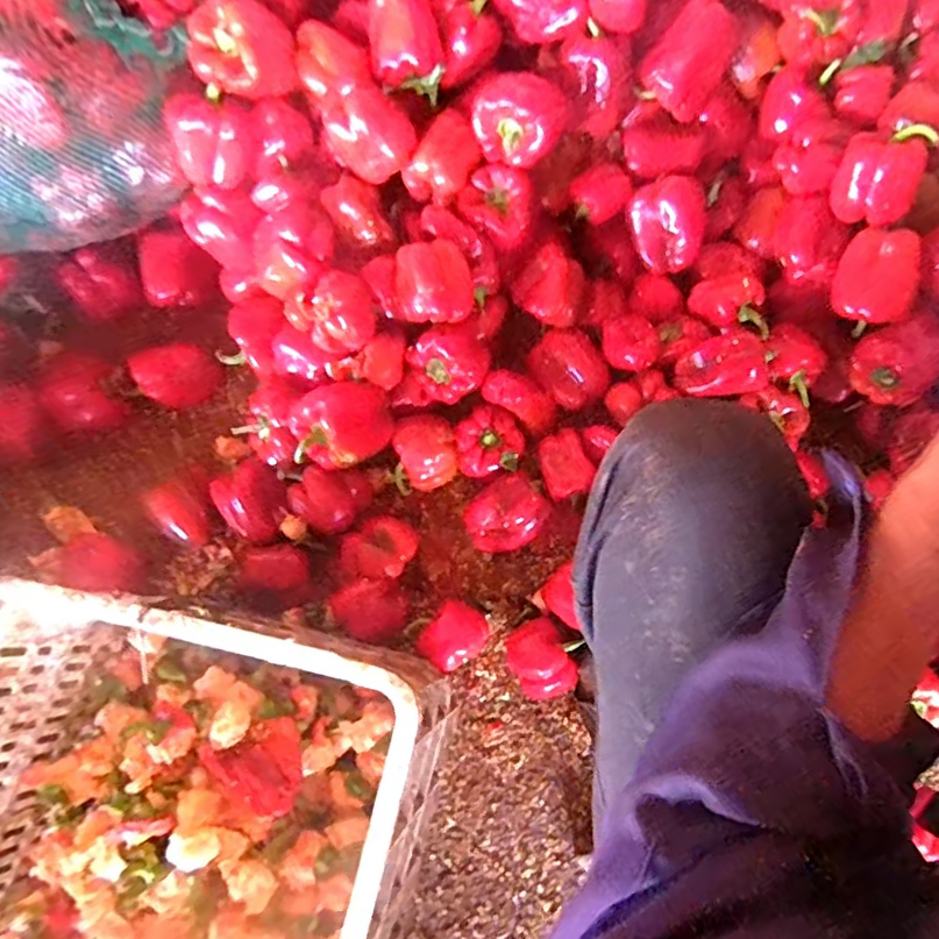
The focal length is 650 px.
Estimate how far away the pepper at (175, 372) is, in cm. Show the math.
Opposite edges: (129, 375), (223, 375)
Actual size ~ 11.5 cm
Size in the image = 223 - 129 = 94 px
Distance from the camera = focal length * actual size / size in the image = 650 * 11.5 / 94 = 79.5 cm
